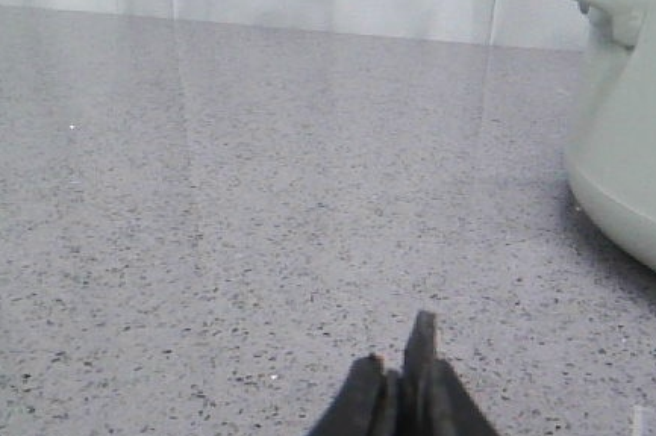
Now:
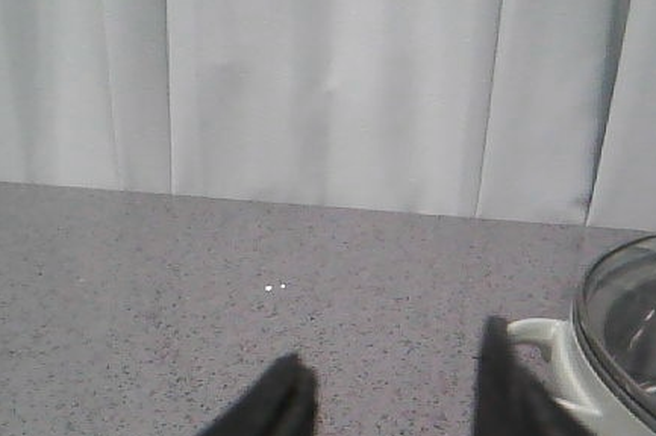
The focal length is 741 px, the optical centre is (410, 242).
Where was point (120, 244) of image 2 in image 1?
[121, 46]
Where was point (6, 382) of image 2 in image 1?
[5, 118]
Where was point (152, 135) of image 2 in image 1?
out of view
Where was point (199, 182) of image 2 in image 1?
[201, 6]
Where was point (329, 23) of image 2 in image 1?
out of view
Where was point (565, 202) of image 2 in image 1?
[583, 25]
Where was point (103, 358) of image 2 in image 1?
[106, 107]
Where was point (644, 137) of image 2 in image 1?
out of view
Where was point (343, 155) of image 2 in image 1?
out of view
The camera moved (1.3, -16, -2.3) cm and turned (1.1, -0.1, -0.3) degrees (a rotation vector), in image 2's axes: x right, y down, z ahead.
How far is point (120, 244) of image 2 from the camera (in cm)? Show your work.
Same point in image 1: (121, 46)
Lens distortion: small
With the camera's turn undone = (121, 46) rotated by (-1.1, 0.1, 0.3) degrees = (125, 60)
Disparity in y = 60 - 244 = -184 px
Pixels from centre = 60 - 242 = -182 px
Depth = (focal length · move down - pixels from centre · move ahead) / disparity = (741 · (-16) - (-182) · (-2.3)) / (-184) = (-11856 - 418.6) / (-184) = -12274.6 / (-184) = 66.7 cm
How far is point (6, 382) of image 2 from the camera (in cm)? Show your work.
Same point in image 1: (5, 118)
Lens distortion: small
With the camera's turn undone = (5, 118) rotated by (-1.1, 0.1, 0.3) degrees = (9, 131)
Disparity in y = 131 - 382 = -251 px
Pixels from centre = 131 - 242 = -111 px
Depth = (focal length · move down - pixels from centre · move ahead) / disparity = (741 · (-16) - (-111) · (-2.3)) / (-251) = (-11856 - 255.3) / (-251) = -12111.3 / (-251) = 48.3 cm
